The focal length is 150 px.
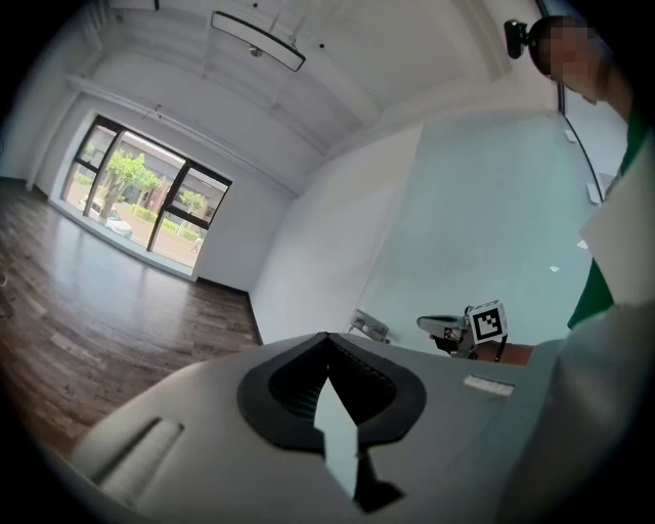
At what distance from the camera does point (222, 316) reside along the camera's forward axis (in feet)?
5.685

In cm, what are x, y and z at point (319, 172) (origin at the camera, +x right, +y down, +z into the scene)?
(-13.6, -136.5, 227.9)

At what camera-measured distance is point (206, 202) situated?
214.4 cm

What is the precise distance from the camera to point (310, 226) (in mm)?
1670

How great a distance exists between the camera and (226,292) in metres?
2.387

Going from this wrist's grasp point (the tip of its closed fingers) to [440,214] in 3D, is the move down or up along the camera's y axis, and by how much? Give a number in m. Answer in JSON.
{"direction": "up", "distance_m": 0.254}

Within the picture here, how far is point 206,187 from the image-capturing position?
6.856 ft

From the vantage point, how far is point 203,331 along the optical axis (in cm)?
130.2

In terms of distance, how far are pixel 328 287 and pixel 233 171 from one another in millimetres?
2515

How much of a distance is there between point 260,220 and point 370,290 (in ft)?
7.798

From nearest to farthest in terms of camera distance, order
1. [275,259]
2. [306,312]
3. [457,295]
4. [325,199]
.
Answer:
1. [457,295]
2. [306,312]
3. [325,199]
4. [275,259]

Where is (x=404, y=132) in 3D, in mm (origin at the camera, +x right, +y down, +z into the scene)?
(693, -1137, 1084)

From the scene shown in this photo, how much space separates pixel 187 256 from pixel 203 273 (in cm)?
45.0

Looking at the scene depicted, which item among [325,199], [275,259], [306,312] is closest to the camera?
[306,312]

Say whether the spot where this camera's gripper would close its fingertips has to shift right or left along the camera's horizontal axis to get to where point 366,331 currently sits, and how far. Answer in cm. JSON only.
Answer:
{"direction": "right", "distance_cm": 16.0}

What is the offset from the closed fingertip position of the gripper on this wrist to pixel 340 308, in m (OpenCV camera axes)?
(0.064, 0.255, 0.788)

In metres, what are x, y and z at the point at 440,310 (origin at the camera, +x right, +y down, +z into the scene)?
(0.415, 0.197, 0.480)

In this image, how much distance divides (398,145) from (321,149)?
6.828 ft

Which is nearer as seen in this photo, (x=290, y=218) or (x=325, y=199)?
(x=325, y=199)

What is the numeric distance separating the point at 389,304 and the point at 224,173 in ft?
9.526

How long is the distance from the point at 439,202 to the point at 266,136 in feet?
9.343

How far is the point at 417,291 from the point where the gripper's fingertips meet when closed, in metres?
0.598

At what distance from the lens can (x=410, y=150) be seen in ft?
3.058

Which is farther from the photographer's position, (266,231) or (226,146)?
(266,231)

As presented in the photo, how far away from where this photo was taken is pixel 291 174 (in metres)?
2.531

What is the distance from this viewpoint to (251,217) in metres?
2.424
